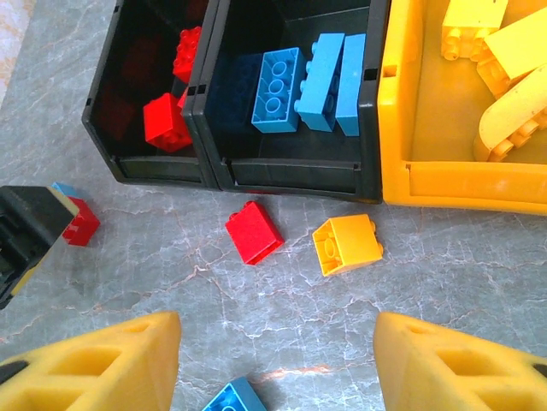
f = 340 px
- Depth ordering question: the red brick located at [254, 232] in front of the orange brick located at [346, 244] relative to the camera?
- no
- Is it the case that point [161, 336] is closer to the camera than point [440, 70]?
- yes
- Using depth, how far is point [440, 70] from point [436, 181]? Spell it out.
- ten centimetres
- Which is the more faraway one, point [200, 176] or point [341, 245]?
- point [200, 176]
